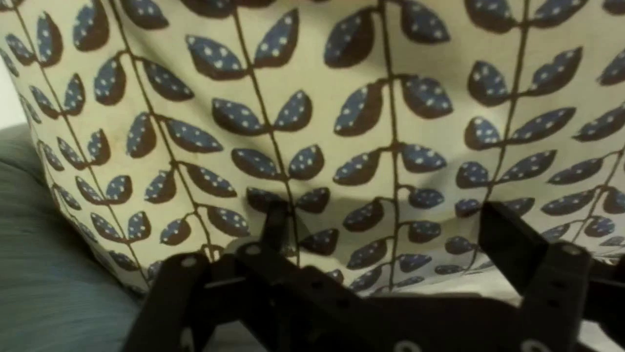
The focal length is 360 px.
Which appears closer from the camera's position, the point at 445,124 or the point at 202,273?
the point at 202,273

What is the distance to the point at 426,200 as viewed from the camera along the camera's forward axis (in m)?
0.146

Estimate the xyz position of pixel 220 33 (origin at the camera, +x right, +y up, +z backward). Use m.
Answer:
(-0.030, 0.046, -0.115)

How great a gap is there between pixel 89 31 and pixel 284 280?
110mm

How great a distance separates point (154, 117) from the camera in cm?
13.7

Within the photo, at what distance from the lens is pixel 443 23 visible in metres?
0.110

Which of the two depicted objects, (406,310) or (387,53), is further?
(387,53)

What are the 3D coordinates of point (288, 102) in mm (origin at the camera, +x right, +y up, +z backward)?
(-9, 26, -125)

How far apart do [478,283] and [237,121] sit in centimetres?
15.8

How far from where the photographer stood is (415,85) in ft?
0.394

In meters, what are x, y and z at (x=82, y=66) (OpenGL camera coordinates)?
(-0.087, 0.041, -0.133)

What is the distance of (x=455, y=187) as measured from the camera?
14.4cm

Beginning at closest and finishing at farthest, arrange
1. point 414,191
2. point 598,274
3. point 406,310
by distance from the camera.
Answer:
point 406,310 → point 598,274 → point 414,191

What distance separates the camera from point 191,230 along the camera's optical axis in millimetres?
164

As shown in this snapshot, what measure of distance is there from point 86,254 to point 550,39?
22.8 cm

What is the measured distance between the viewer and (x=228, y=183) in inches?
5.86

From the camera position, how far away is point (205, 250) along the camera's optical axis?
0.168 m

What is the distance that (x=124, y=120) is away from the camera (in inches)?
5.55

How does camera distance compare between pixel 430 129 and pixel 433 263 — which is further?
pixel 433 263

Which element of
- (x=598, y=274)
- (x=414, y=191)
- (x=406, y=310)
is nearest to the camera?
(x=406, y=310)

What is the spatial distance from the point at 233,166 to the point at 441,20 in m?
0.090

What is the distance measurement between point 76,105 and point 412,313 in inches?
5.71

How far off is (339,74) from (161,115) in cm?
7.0
